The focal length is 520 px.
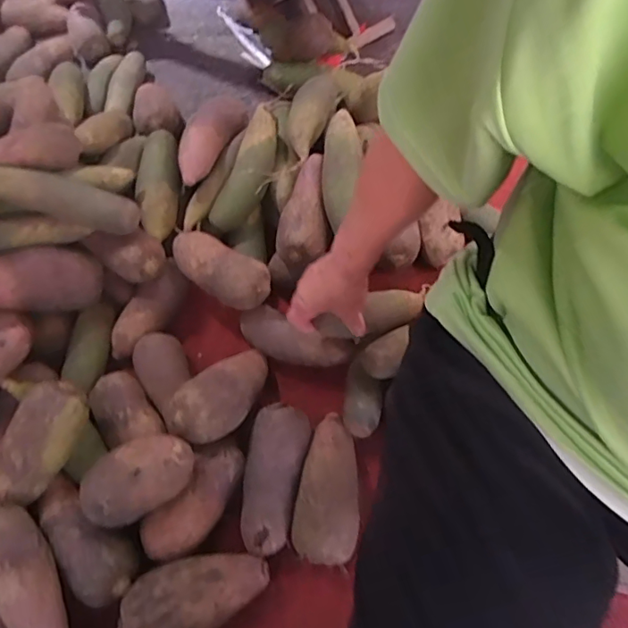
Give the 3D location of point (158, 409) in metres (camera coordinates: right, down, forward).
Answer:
(-0.200, 0.123, 0.654)

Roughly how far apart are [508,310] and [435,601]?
0.179 m

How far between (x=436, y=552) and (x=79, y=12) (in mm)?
1140

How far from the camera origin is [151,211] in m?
0.734

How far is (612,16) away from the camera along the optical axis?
16.8cm

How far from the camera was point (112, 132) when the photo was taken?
0.804m

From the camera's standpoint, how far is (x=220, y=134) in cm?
76.3

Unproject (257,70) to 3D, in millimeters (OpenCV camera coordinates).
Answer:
(-114, -487, 1039)

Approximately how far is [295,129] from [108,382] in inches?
16.94

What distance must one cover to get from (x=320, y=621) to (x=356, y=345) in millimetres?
330

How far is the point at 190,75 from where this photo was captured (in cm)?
102.4

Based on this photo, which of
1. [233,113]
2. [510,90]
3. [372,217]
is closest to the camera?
[510,90]

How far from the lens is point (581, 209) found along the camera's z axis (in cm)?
22.7

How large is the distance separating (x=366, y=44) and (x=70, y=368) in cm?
84.5

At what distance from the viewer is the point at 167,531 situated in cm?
56.0

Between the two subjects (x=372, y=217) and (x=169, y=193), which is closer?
(x=372, y=217)

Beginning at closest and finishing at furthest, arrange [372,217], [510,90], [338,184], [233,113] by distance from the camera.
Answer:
1. [510,90]
2. [372,217]
3. [338,184]
4. [233,113]

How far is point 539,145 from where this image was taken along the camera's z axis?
0.214 m

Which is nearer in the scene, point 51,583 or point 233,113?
point 51,583

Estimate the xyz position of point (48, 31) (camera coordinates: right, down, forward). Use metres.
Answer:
(-0.573, -0.608, 1.105)

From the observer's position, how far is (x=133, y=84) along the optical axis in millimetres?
981

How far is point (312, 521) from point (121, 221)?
44.7 cm

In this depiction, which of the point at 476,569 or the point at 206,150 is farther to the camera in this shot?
the point at 206,150
